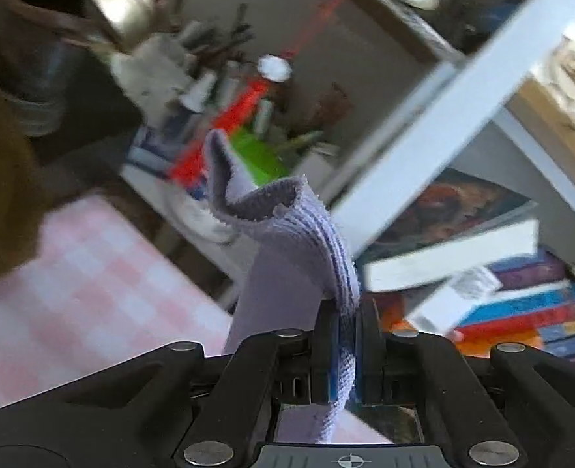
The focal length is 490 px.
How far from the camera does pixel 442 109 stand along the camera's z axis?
357 millimetres

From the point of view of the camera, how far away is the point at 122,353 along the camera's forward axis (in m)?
0.316

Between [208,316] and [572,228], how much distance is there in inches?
17.90

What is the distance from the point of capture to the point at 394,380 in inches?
3.87

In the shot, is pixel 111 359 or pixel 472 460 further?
pixel 111 359

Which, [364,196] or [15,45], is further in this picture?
[364,196]

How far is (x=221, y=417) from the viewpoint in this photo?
0.237ft

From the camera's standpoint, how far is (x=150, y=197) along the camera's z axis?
1.622 feet

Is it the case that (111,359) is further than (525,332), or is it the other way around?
(525,332)

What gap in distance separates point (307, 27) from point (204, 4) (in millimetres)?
153

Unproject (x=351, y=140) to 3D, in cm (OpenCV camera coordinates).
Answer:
(7.8, -11.5, 58.9)

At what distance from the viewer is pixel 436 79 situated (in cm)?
41.2

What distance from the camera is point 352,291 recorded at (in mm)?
122

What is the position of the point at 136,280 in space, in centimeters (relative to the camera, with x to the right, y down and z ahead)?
(-12.3, 3.9, 38.3)

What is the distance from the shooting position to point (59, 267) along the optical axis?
1.073ft

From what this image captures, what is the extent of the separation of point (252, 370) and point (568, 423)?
55 millimetres

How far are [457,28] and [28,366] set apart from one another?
442 mm
